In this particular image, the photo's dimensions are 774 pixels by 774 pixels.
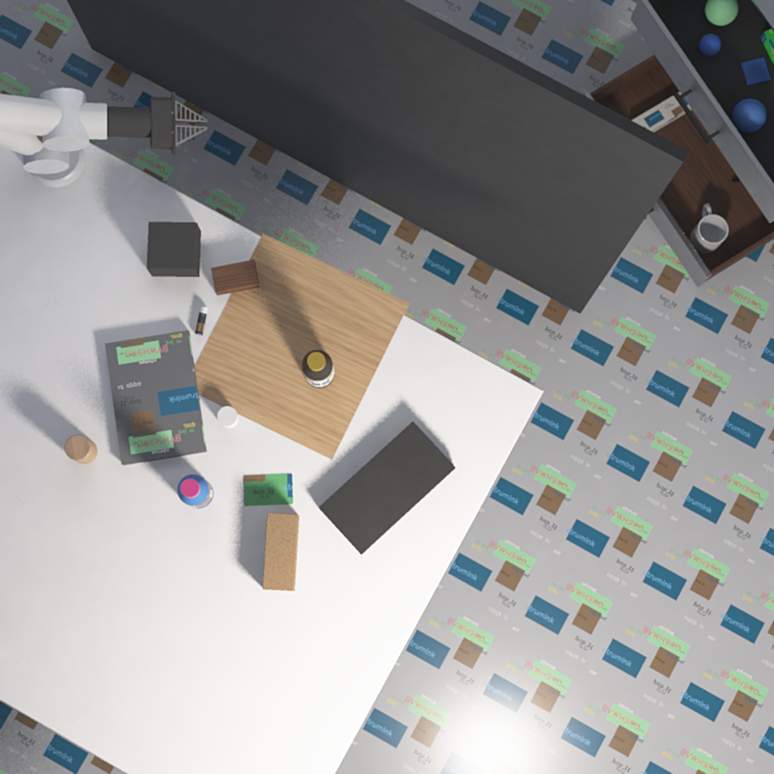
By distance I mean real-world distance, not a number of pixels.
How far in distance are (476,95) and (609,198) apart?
1.030 feet

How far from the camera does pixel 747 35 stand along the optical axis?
116.53 inches

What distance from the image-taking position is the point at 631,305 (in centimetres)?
335.1

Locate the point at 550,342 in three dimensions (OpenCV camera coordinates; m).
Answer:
(0.381, -0.103, 3.336)

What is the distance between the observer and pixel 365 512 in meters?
2.455

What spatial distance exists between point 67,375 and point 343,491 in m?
0.528

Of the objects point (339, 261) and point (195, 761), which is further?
point (339, 261)

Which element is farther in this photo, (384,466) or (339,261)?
(339,261)

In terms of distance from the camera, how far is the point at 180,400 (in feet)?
8.193

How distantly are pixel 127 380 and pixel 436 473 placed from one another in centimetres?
56.2

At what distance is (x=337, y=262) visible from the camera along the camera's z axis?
3.363 metres

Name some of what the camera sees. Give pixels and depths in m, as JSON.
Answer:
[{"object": "battery", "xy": [201, 320], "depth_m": 2.521}, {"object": "bottle", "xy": [195, 491], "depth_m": 2.370}]

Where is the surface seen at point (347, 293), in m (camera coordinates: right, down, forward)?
(-0.071, -0.165, 2.543)

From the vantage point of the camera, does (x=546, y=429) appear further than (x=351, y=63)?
Yes

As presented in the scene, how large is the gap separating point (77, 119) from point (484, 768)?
5.525 ft

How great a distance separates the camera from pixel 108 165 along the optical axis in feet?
8.458

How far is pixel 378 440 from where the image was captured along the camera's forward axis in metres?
2.504

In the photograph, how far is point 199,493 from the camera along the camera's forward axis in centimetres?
238.7
